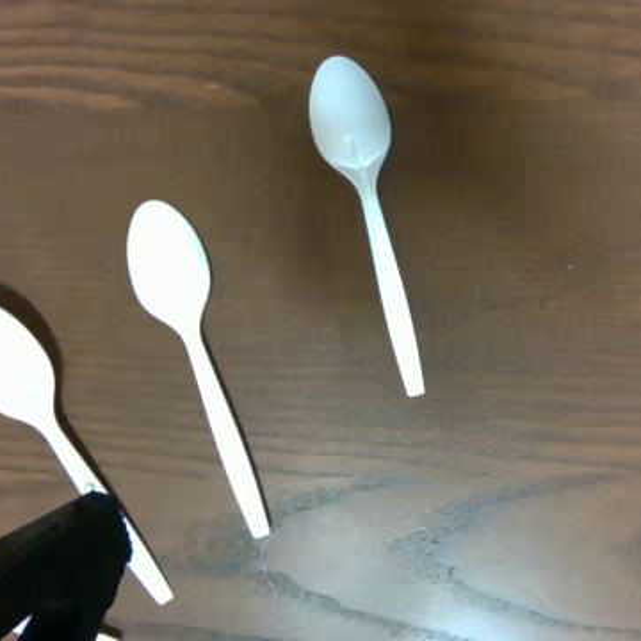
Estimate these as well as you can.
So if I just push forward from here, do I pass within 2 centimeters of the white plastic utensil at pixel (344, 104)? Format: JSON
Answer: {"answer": false}
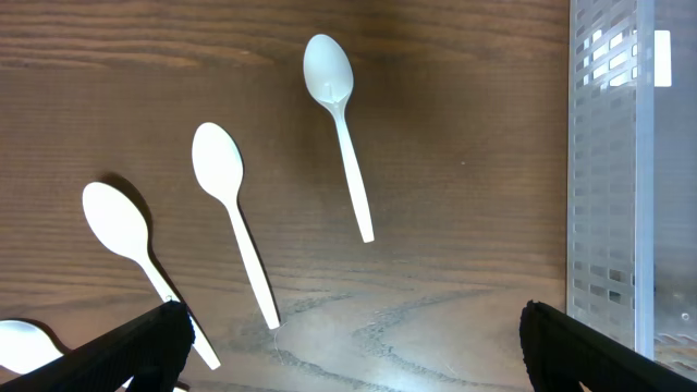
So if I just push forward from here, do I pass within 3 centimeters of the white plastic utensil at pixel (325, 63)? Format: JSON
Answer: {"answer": false}
